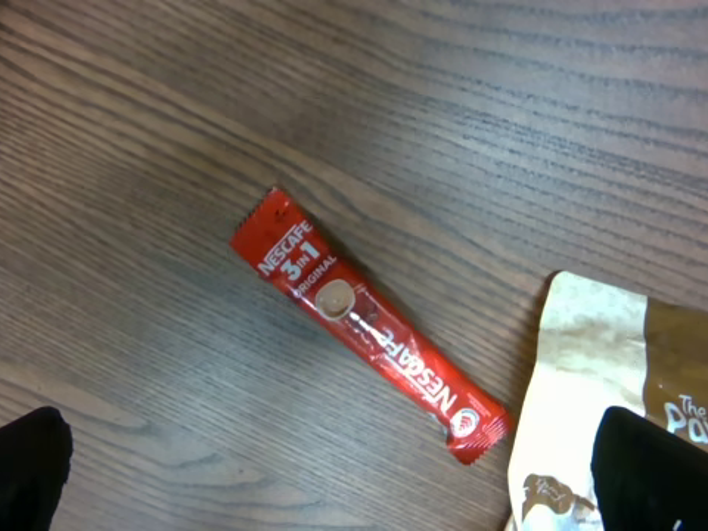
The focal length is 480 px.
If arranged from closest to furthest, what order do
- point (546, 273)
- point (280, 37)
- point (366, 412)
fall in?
point (280, 37)
point (546, 273)
point (366, 412)

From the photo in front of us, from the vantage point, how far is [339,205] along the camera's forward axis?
0.211 metres

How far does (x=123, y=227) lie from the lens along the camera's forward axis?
21.6 cm

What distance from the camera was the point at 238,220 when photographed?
0.214 m

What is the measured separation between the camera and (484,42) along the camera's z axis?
0.192 meters

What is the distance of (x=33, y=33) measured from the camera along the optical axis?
0.193m

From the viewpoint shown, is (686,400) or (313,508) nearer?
(686,400)

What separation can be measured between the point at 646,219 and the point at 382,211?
0.111 meters

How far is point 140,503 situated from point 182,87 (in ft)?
0.737

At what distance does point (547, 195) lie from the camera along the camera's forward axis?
20.8cm

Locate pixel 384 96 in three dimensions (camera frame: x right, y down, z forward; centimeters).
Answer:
(1.2, -7.0, 19.8)

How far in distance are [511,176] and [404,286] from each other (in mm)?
65

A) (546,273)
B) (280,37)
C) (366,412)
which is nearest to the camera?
(280,37)

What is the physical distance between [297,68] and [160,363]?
0.155 metres

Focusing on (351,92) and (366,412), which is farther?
(366,412)

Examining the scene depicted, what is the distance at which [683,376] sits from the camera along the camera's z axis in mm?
208

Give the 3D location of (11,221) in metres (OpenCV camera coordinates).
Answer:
(-0.164, -0.021, 0.217)

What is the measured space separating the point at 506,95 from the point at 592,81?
3.3 cm

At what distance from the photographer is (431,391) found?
22.3 cm

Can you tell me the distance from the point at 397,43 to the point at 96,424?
0.240 meters

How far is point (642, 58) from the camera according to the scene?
7.59 inches

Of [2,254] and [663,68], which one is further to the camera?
[2,254]

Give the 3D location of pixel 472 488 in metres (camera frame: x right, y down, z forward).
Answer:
(0.061, 0.115, 0.250)
